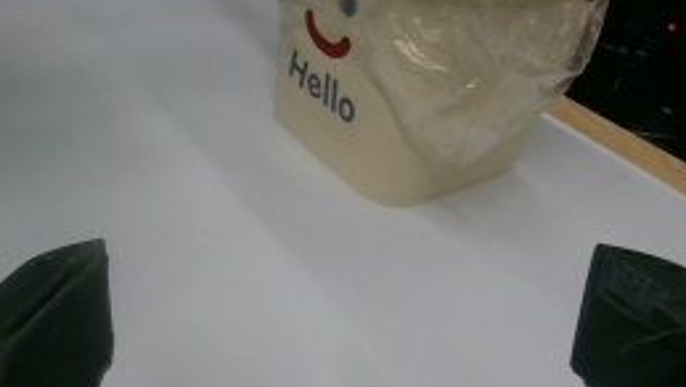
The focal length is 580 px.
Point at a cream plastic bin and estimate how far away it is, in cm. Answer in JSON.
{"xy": [441, 22], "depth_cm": 28.3}
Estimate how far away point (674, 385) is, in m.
0.075
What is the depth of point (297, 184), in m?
0.363
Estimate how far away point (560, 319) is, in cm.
30.0
